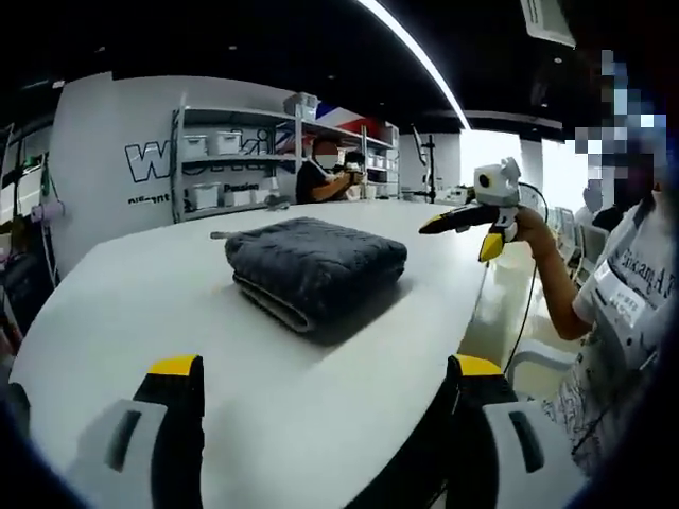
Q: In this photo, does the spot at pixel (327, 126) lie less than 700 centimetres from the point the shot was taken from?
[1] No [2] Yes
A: 2
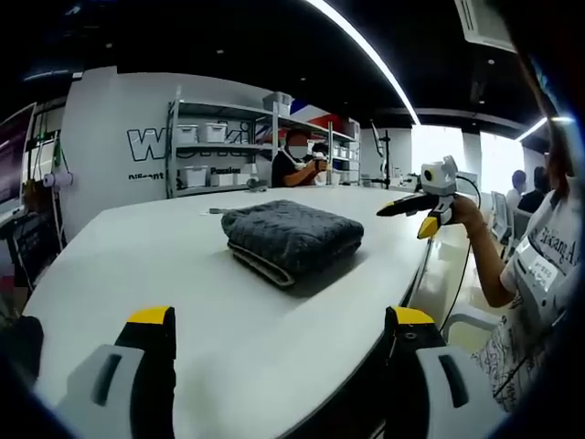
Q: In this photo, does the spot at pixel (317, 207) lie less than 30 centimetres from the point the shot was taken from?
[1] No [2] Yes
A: 1
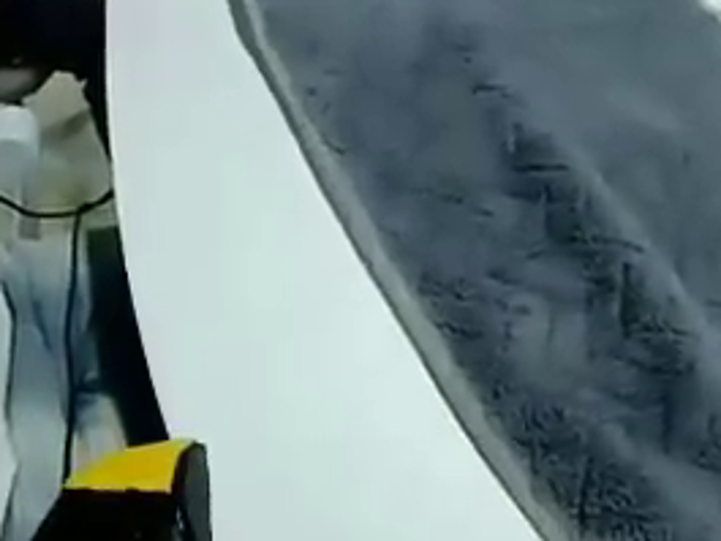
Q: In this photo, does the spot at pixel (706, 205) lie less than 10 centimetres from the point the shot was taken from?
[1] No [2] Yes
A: 1
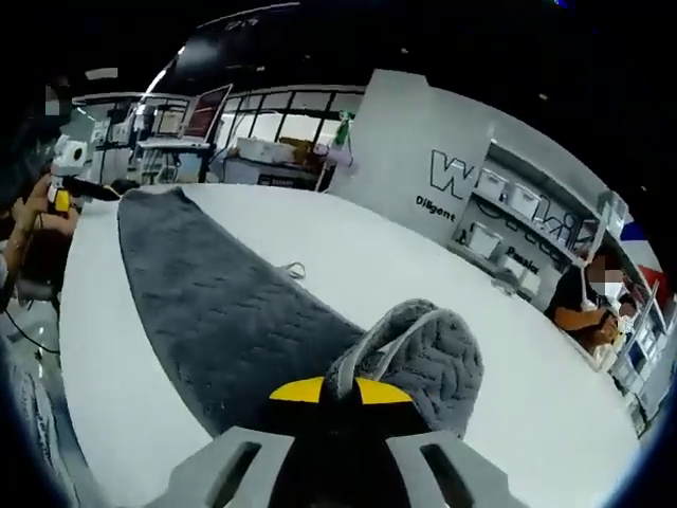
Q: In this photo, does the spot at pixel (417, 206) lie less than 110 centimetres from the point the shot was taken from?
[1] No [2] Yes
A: 1
